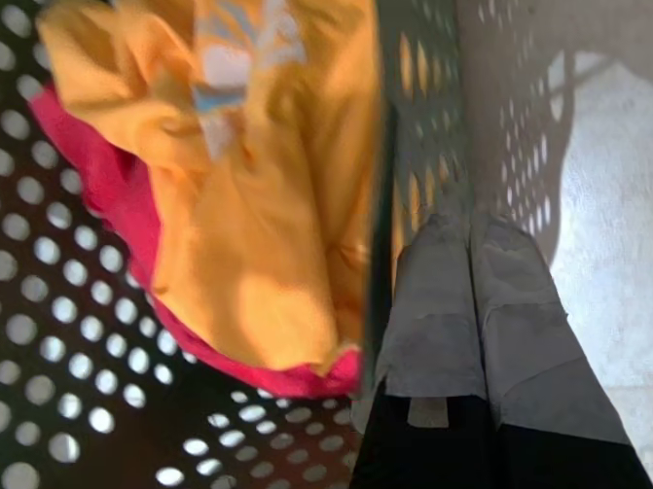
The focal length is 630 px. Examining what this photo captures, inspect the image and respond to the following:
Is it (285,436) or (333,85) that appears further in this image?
(285,436)

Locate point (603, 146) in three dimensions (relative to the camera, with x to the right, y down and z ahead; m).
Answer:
(0.190, -0.068, 0.410)

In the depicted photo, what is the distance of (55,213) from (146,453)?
0.540 feet

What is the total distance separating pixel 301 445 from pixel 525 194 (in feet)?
0.771

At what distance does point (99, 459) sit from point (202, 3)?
28.2cm

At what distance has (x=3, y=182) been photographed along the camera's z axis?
0.380 m

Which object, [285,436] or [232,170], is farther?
[285,436]

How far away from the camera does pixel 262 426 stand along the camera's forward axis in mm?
462

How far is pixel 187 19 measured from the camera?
1.146ft

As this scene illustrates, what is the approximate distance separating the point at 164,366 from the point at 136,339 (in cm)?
3.2

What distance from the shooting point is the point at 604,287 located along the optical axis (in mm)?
434

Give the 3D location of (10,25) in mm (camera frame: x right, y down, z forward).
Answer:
(-173, -121, 378)

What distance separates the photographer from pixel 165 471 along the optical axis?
0.422 metres

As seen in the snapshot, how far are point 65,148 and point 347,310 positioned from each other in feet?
0.635

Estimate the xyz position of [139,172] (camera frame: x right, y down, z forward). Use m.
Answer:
(-0.097, -0.038, 0.350)

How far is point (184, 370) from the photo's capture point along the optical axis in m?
0.495

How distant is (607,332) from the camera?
44.2cm

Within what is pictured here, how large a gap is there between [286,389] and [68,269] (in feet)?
0.527

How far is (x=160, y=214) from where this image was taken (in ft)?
1.106

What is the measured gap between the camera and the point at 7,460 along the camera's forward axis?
0.371 meters
